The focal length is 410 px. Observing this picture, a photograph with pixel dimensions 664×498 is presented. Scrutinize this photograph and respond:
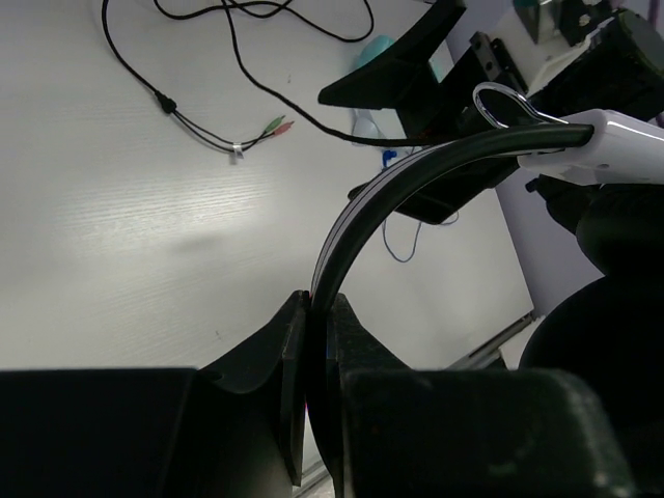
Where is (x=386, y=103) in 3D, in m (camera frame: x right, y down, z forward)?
(0.044, -0.130, 0.348)

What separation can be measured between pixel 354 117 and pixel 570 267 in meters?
0.53

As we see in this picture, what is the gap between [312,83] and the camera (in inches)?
24.71

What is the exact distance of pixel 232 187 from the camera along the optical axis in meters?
0.52

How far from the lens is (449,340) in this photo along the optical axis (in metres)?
0.70

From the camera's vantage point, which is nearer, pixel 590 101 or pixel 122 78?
pixel 590 101

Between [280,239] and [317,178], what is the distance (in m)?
0.12

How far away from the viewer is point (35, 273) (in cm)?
37.8

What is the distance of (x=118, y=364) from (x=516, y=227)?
0.79m

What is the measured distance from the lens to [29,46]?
411mm

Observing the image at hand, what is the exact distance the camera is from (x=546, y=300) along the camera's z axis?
33.94 inches

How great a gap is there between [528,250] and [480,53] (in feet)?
2.19

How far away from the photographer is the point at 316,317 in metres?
0.12

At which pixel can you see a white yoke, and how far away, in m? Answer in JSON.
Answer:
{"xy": [612, 140], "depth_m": 0.121}

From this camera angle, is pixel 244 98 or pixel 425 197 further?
pixel 244 98

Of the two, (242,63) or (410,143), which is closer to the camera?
(410,143)

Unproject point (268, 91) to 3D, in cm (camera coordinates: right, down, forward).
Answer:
(-9.5, -23.1, 57.4)

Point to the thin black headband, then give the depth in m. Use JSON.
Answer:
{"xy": [415, 176], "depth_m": 0.118}

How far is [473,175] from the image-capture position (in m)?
0.28
